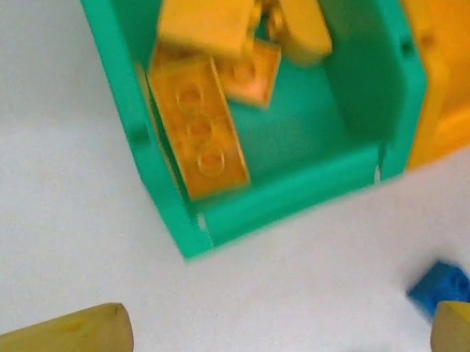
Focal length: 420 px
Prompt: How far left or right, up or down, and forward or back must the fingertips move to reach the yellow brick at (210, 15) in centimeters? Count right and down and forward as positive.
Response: -3, -5, +13

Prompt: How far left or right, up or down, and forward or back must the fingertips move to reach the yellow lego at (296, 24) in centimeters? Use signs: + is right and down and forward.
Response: +1, -5, +15

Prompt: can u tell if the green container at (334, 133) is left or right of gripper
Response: right

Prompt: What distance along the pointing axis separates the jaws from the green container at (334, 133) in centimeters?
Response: 16

